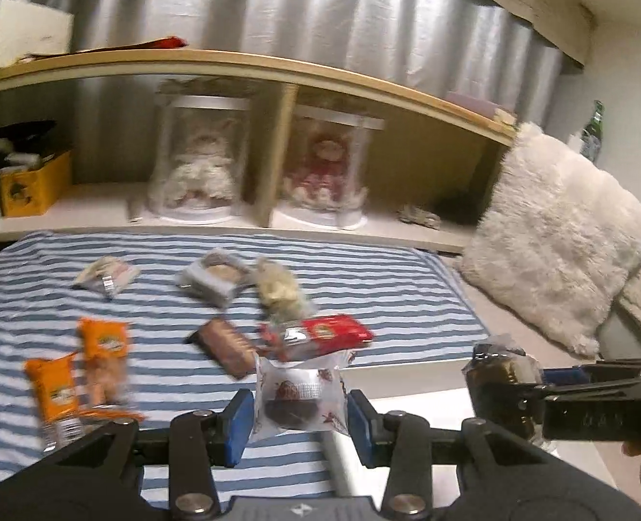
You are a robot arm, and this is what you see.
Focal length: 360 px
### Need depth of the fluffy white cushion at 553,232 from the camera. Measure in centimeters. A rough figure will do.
56

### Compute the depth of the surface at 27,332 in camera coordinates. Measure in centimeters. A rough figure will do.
30

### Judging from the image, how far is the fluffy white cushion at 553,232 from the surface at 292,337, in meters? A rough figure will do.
0.51

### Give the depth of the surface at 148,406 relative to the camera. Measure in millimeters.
288

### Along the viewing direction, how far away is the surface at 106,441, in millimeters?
75

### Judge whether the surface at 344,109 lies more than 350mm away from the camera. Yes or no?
Yes

